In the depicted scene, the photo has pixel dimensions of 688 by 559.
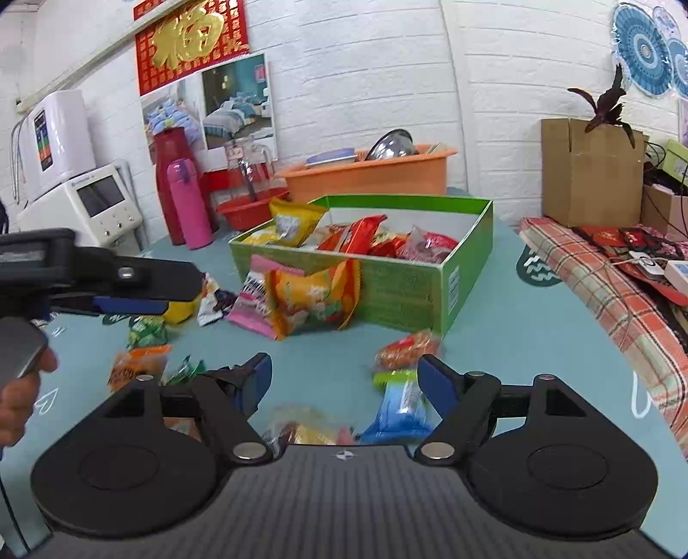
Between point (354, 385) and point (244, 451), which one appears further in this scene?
point (354, 385)

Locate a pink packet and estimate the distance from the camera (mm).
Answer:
[254, 300], 314 mm

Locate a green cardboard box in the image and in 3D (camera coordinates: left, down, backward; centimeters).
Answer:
(404, 288), at (-4.7, 0.8, -25.7)

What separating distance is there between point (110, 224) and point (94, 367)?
589 millimetres

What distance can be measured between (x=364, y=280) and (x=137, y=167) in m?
0.875

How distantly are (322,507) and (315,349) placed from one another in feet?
0.790

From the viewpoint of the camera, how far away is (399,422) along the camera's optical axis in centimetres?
17.2

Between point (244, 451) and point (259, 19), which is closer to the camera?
point (244, 451)

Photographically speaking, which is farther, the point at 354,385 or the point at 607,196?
the point at 607,196

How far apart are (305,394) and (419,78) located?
0.702m

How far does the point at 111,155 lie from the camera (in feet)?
2.481

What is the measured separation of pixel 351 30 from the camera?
57.9cm

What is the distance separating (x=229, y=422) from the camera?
6.5 cm

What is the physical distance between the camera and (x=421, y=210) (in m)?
0.436

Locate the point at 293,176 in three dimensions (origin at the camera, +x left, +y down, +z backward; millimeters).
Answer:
(85, -167, -502)

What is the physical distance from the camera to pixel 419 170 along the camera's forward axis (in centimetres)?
48.1

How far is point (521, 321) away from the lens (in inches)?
10.18

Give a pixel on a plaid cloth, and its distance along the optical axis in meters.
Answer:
(610,296), 0.367 meters

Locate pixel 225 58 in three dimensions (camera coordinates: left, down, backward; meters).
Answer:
(0.295, -0.543, -0.614)

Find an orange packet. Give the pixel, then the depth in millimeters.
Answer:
(314, 300), 275 millimeters

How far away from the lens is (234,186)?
0.704m

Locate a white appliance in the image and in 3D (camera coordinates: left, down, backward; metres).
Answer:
(85, 206), at (0.692, -0.195, -0.631)
